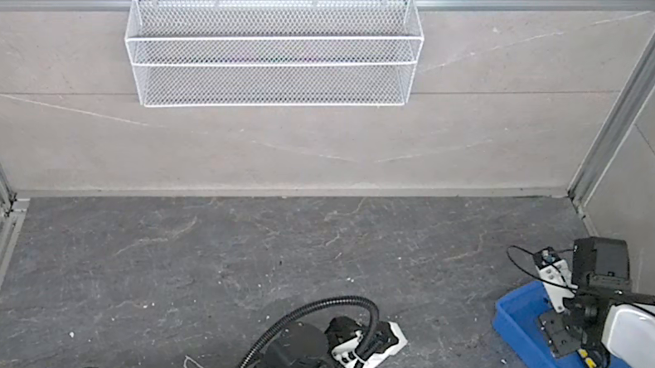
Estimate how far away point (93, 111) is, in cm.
111.8
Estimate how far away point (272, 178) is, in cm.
124.4
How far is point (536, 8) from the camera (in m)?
0.97
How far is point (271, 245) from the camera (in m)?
1.15
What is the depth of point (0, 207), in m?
1.27
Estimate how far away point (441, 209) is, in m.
1.22
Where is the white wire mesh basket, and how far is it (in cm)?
(176, 60), 95.9 cm
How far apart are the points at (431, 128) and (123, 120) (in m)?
0.58
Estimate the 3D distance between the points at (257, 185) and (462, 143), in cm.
41.7
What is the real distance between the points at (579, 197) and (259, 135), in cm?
68.5
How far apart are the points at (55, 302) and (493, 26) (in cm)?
88.3
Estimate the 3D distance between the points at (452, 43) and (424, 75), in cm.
6.8
